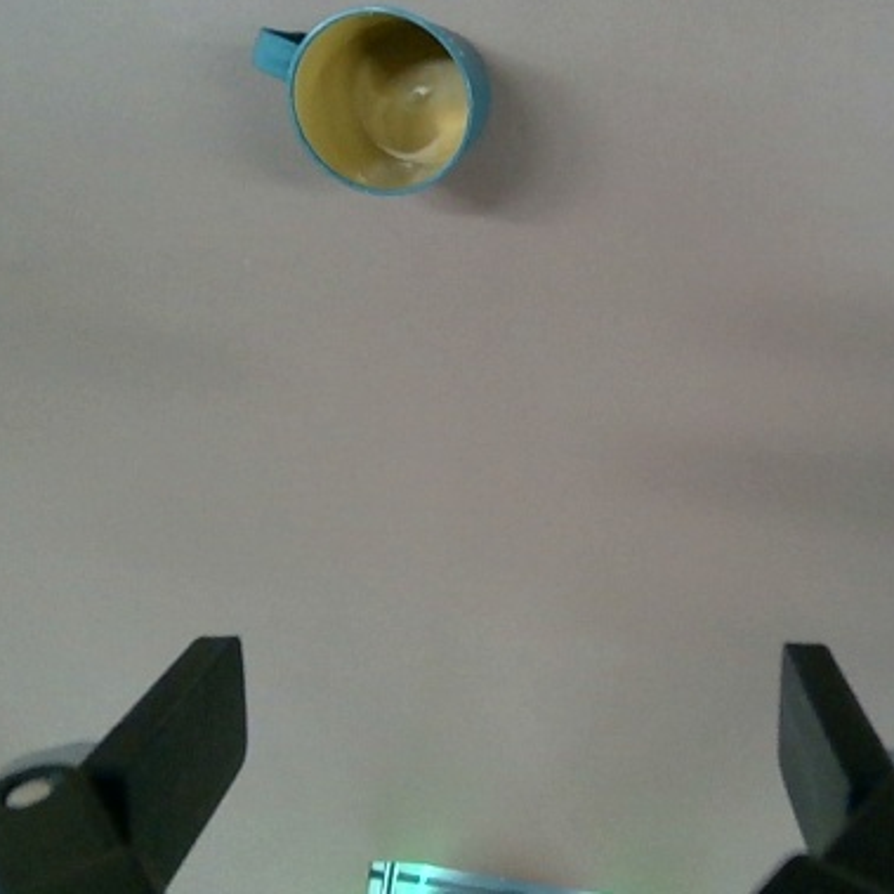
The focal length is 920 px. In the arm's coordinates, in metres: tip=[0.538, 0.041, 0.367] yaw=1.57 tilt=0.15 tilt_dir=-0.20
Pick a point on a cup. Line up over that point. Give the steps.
Cup: pixel (390, 93)
Going straight down, the gripper lands at: (574, 269)
Error right in the picture ≈ -0.098 m
Error up in the picture ≈ 0.098 m
Picture right, in the arm's axes = (cos(yaw), sin(yaw)) = (cos(1.57), sin(1.57)) = (0.001, 1.000)
Picture up, in the arm's axes = (-sin(yaw), cos(yaw)) = (-1.000, 0.001)
Move = error right · picture right + error up · picture up = -0.098 · (0.001, 1.000) + 0.098 · (-1.000, 0.001) = (-0.098, -0.098) m
New position = tip + move = (0.538, 0.041) + (-0.098, -0.098) = (0.440, -0.057) m
Length of the move = √((-0.098)² + (-0.098)²) = 0.139 m
Lined up to begin with (within 0.02 m)? 0.139 ≥ 0.02, so no
